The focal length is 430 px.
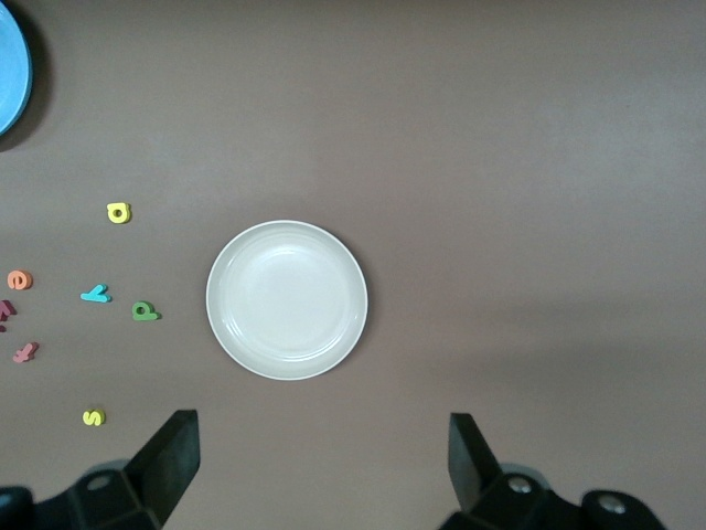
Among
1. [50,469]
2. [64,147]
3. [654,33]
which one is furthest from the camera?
[50,469]

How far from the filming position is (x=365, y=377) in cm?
55.1

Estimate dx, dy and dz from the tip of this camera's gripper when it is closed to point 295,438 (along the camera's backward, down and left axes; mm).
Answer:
(-401, 169, 70)

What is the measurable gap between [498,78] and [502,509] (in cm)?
51.2

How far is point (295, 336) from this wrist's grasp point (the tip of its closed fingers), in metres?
0.387

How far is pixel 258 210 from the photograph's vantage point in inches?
20.98

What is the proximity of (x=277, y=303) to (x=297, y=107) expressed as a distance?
0.793ft

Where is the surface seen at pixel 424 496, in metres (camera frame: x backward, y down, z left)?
(-0.566, 0.306, -0.091)

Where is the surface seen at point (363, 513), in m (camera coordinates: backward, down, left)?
(-0.573, 0.334, -0.010)

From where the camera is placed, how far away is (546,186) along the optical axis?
51.5 cm

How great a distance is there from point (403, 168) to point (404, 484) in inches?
16.21

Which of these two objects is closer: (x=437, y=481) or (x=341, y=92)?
(x=341, y=92)

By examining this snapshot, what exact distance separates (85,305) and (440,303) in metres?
0.462

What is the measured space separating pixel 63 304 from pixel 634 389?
74.8cm

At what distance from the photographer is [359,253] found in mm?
534

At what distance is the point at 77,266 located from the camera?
1.806 feet

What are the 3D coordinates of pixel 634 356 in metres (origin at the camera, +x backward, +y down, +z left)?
(-0.534, 0.113, -0.352)

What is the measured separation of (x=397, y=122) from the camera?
51.4 centimetres

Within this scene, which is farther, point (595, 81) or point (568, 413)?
point (568, 413)

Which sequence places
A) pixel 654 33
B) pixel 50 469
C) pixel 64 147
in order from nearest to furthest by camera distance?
pixel 654 33 < pixel 64 147 < pixel 50 469

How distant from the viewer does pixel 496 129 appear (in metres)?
0.510

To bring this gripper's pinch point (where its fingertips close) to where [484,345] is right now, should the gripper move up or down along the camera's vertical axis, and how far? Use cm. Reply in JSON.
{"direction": "down", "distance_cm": 3.9}

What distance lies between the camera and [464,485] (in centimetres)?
12.6

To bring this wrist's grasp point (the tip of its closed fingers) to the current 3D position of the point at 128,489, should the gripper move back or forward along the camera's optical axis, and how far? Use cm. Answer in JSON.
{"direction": "back", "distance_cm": 5.7}

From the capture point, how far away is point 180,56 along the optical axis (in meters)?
0.516

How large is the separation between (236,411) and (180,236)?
0.240m

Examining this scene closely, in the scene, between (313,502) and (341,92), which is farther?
(313,502)
